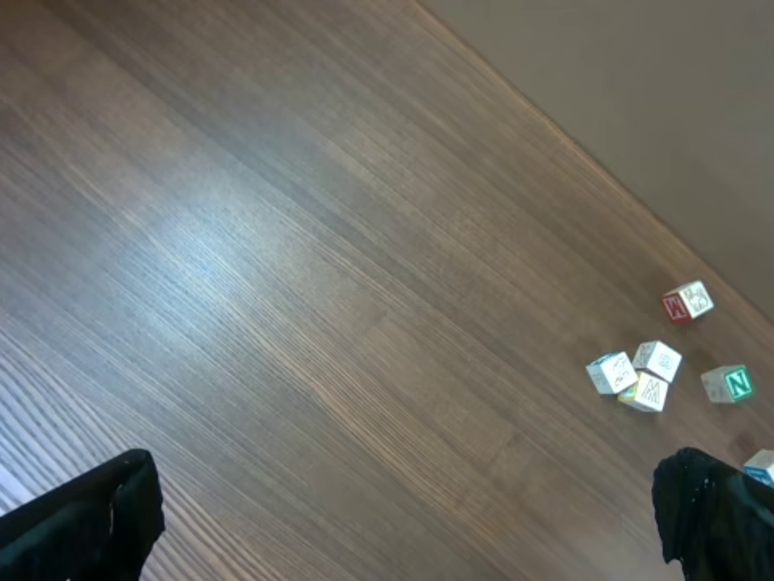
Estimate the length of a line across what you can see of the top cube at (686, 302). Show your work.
Physical size: about 4.3 cm
Edge pixels: (667, 312), (707, 292)
Size in pixels = sqrt((707 - 667)^2 + (312 - 292)^2) = 45 px
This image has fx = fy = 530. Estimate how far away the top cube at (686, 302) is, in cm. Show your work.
Distance from the camera = focal length * physical size / size in pixels = 530 * 4.3 / 45 = 50.6 cm
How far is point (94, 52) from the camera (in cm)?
48.7
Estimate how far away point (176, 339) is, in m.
0.446
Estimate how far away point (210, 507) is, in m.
0.423
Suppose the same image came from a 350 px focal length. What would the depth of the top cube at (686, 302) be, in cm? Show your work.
Distance from the camera = focal length * physical size / size in pixels = 350 * 4.3 / 45 = 33.4 cm
